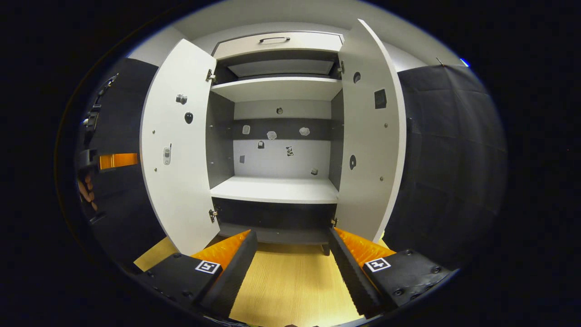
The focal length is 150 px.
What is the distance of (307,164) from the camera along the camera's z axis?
0.69 metres

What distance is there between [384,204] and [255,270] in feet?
1.75

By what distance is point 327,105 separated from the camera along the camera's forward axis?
2.056 feet

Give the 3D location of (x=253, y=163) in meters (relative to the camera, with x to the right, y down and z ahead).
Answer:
(-0.188, -0.019, 0.700)

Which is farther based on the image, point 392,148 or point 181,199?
point 181,199

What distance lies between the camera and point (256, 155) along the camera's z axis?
0.69 metres

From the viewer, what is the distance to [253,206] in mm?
711

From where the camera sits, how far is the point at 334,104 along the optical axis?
56.2cm

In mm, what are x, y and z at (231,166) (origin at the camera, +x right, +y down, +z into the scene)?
(-298, -4, 675)

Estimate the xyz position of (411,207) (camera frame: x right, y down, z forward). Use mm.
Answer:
(777, 295, 665)

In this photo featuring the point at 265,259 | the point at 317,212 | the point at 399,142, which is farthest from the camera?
the point at 317,212

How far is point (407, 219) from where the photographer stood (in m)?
0.67

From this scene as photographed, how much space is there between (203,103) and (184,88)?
11.9 centimetres

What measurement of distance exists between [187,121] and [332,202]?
21.30 inches

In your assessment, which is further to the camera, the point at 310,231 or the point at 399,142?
the point at 310,231

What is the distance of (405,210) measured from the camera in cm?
71.0

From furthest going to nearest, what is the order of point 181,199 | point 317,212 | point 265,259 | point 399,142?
point 317,212 → point 265,259 → point 181,199 → point 399,142

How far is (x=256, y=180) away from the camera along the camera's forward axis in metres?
0.64

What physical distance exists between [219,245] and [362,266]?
119 millimetres

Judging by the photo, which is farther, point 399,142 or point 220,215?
point 220,215

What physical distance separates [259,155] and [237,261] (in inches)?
25.00

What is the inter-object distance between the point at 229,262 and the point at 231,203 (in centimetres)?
63.3

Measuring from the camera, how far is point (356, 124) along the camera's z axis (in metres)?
0.31
